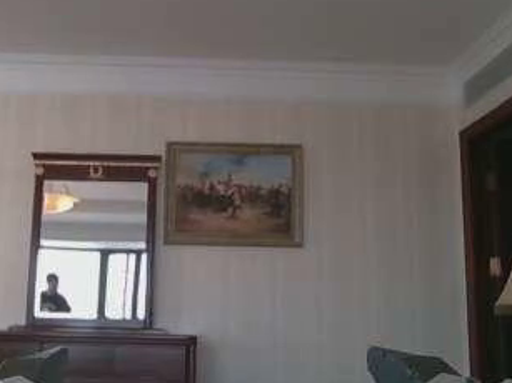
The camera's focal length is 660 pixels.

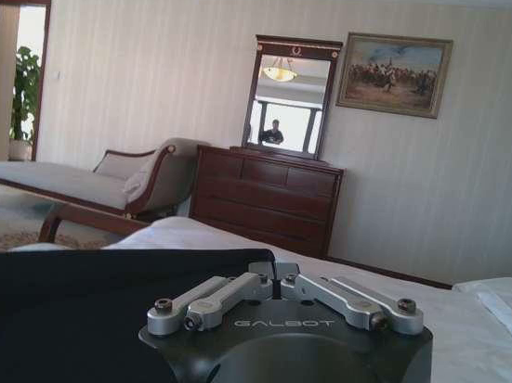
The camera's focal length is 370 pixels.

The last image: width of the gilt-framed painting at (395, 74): 80 centimeters.
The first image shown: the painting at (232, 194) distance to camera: 388 centimeters.
